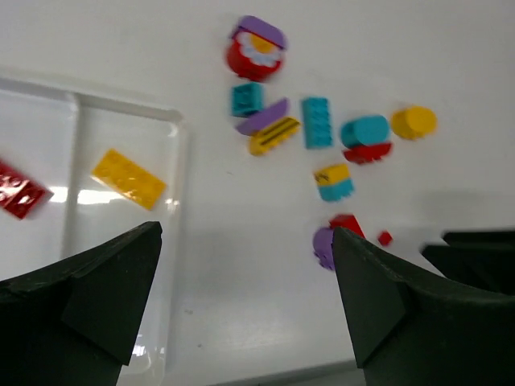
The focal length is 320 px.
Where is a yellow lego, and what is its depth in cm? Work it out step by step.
Pixel: (115, 169)
Endpoints: (100, 161), (157, 198)
Apparent span = sqrt((157 - 100)^2 + (198 - 161)^2) = 68 px
Real span ≈ 6.2 cm
Distance from the camera = focal length * real span / apparent span = 320 * 6.2 / 68 = 29.2 cm
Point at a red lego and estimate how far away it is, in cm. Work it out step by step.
Pixel: (360, 154)
Endpoints: (345, 156), (390, 151)
Apparent span = sqrt((390 - 345)^2 + (156 - 151)^2) = 45 px
Real span ≈ 6.3 cm
Distance from the camera = focal length * real span / apparent span = 320 * 6.3 / 45 = 44.8 cm
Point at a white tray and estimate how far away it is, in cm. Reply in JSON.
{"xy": [58, 132], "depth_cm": 29.6}
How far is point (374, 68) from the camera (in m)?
0.469
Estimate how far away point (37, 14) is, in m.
0.297
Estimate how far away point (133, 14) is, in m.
0.333
